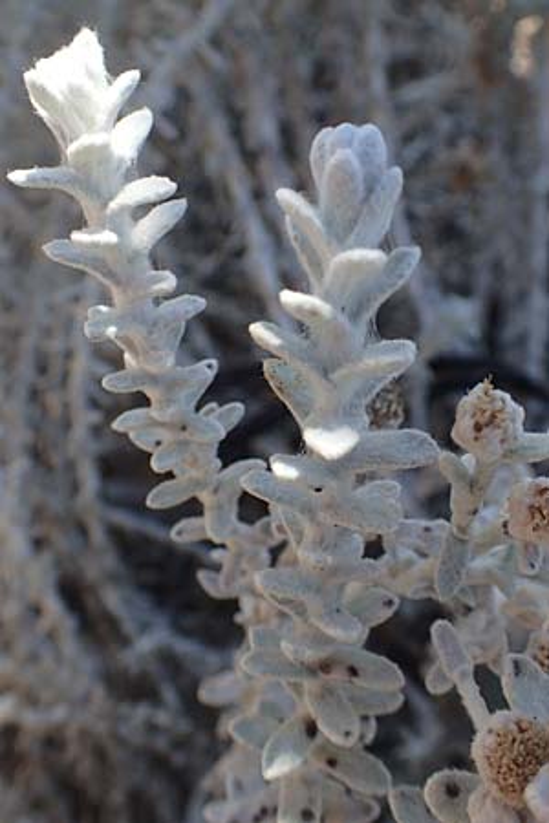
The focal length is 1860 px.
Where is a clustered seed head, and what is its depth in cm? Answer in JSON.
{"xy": [487, 423], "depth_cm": 20.6}
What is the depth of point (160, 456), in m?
0.23
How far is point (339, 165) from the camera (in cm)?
18.6
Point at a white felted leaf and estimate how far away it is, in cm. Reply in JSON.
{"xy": [341, 192], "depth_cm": 18.7}
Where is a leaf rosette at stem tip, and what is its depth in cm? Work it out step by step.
Pixel: (77, 90)
Edge pixels: (57, 141), (96, 35)
Span in the image = sqrt((96 - 57)^2 + (141 - 35)^2) = 113 px
Real span ≈ 1.2 cm
Depth = focal length * real span / span in the image = 1860 * 1.2 / 113 = 19.8 cm
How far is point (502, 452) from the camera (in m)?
0.21
